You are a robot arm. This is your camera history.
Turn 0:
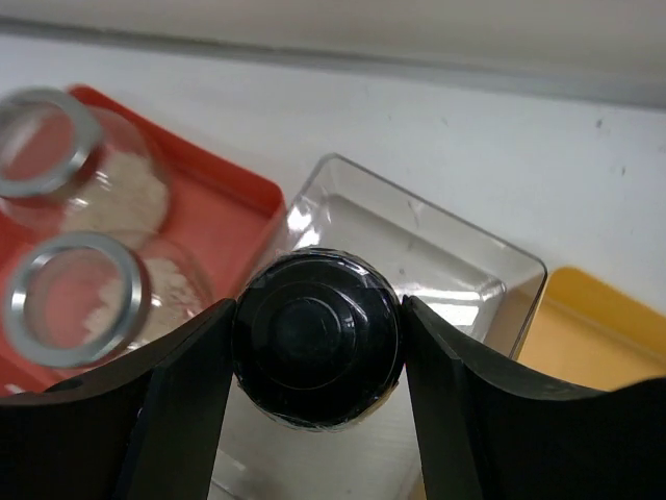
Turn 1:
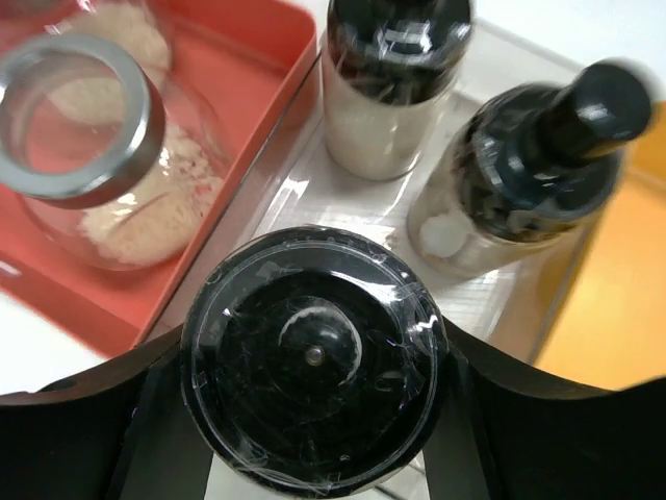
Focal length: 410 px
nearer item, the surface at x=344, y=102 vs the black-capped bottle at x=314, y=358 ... black-capped bottle at x=314, y=358
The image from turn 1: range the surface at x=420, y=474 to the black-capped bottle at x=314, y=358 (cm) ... 17.3
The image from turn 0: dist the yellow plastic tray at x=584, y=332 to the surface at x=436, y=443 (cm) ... 24.9
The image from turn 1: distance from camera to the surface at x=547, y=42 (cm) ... 27.5
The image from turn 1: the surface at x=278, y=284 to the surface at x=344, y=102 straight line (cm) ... 11.7
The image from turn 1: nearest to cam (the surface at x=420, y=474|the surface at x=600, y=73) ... surface at x=600, y=73
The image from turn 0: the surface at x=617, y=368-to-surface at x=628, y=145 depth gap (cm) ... 5.1
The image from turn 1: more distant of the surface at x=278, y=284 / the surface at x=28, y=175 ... surface at x=28, y=175
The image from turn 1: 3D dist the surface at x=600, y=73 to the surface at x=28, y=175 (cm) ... 19.0
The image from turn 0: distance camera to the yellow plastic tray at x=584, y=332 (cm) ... 29.5
